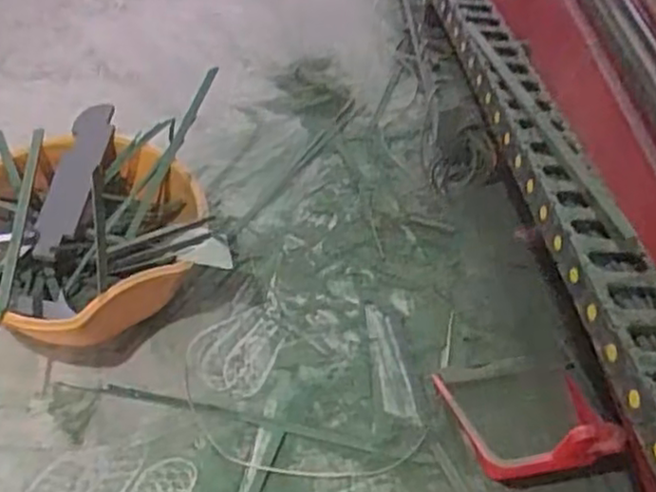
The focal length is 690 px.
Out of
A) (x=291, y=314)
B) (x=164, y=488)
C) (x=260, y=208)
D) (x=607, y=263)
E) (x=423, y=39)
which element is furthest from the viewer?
(x=423, y=39)

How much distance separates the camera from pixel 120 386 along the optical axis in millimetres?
1257

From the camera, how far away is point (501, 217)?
158.8 centimetres

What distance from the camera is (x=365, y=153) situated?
1740 mm

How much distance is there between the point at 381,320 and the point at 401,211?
0.323 m

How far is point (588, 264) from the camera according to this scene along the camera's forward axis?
94.0cm

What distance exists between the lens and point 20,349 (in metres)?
1.265

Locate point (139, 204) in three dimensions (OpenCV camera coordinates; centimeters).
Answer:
(-39.6, -8.7, 142.7)

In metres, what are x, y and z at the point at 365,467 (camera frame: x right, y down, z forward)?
(0.065, 0.382, 1.194)

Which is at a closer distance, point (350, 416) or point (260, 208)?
point (350, 416)

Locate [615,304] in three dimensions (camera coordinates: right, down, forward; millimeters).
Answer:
(356, 72, 880)

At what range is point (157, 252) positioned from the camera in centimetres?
124.3

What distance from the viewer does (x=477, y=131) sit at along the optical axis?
5.198 ft

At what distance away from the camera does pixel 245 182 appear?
5.343 ft

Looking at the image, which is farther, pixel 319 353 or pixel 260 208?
pixel 260 208

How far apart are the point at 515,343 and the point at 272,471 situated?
53.6 centimetres

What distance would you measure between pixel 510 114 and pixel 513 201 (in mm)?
390

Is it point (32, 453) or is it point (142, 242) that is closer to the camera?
point (32, 453)

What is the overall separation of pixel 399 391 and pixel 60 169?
794mm

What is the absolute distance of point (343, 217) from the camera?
1595 mm

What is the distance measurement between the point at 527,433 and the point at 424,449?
0.177m

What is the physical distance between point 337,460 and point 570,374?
44.9cm

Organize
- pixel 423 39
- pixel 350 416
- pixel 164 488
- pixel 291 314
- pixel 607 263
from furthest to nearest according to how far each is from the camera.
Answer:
pixel 423 39
pixel 291 314
pixel 350 416
pixel 164 488
pixel 607 263
